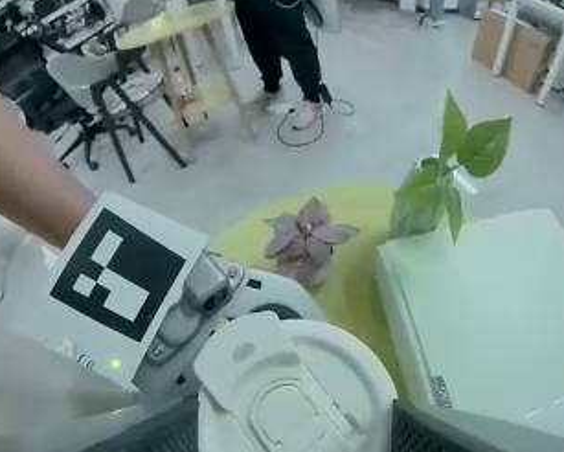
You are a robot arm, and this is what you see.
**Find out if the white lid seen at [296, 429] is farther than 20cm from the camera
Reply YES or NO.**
NO

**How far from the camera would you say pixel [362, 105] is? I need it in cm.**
179.8cm

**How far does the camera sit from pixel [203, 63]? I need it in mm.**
2581mm

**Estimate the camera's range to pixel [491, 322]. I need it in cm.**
21.6cm

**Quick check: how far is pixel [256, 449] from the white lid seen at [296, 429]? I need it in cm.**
1.6cm

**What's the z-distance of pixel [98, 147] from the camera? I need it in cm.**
205.0cm

